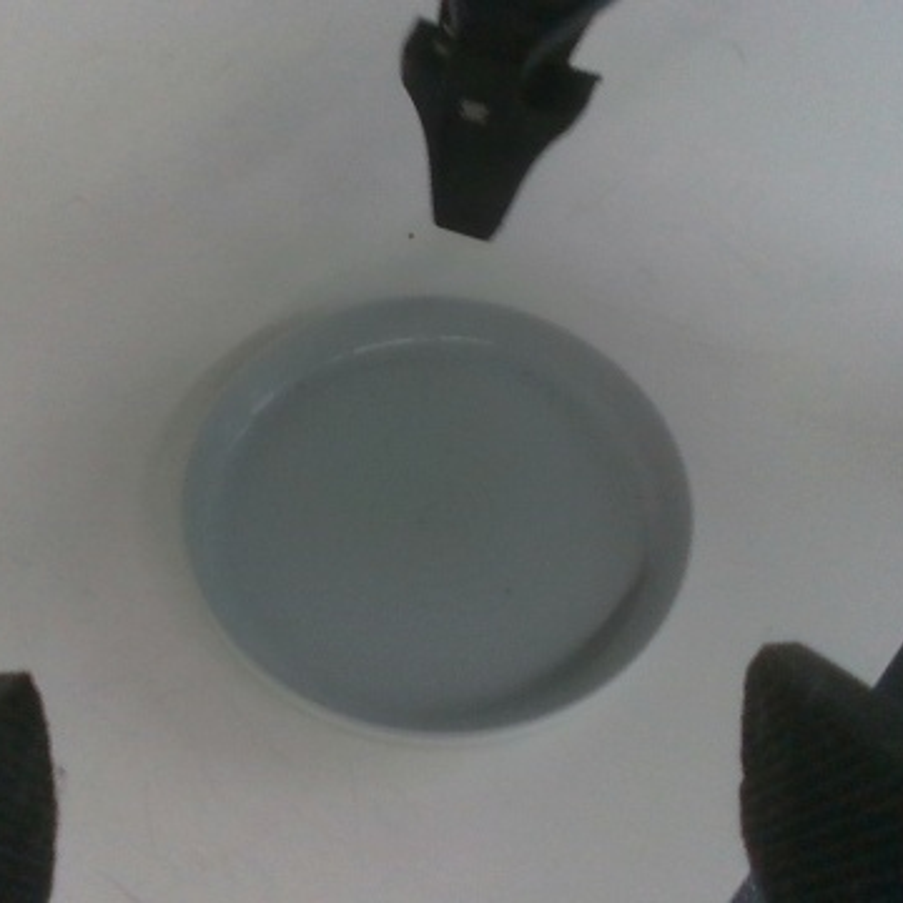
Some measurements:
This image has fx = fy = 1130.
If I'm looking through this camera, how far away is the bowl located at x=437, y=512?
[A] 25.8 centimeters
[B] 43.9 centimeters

B

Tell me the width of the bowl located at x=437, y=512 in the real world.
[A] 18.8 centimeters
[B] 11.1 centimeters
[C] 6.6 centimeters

A

